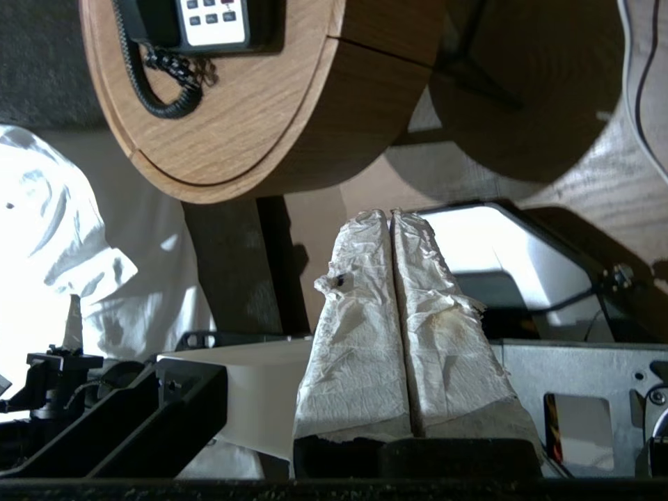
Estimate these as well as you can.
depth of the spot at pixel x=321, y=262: 119.0 centimetres
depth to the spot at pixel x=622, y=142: 72.2 centimetres
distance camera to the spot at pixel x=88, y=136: 82.9 centimetres
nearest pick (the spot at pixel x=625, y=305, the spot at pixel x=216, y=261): The spot at pixel x=625, y=305
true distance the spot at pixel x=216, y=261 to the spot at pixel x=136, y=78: 57.0 centimetres
